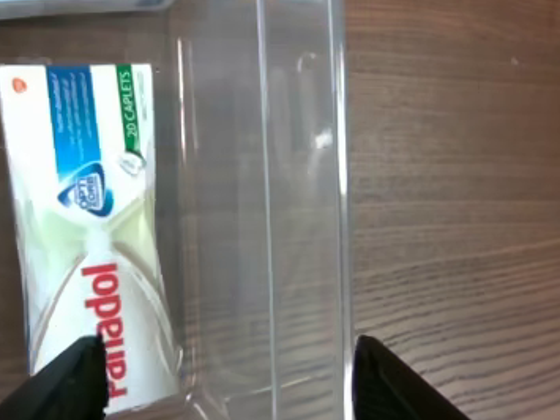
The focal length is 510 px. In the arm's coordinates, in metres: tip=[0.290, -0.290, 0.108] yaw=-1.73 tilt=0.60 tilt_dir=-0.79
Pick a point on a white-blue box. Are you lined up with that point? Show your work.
White-blue box: pixel (95, 275)
Where the gripper would land if it went straight down: (134, 280)
Offset right in the picture ≈ -0.013 m
Offset up in the picture ≈ 0.002 m
Picture right, in the arm's axes = (cos(yaw), sin(yaw)) = (cos(-1.73), sin(-1.73)) = (-0.159, -0.987)
Picture up, in the arm's axes = (-sin(yaw), cos(yaw)) = (0.987, -0.159)
Move = offset right × picture right + offset up × picture up = -0.013 × (-0.159, -0.987) + 0.002 × (0.987, -0.159) = (0.004, 0.013) m
New position = tip + move = (0.290, -0.290) + (0.004, 0.013) = (0.294, -0.277) m
Length of the move = √(0.004² + 0.013²) = 0.014 m
Lined up (within 0.02 m)? 0.014 < 0.02, so yes
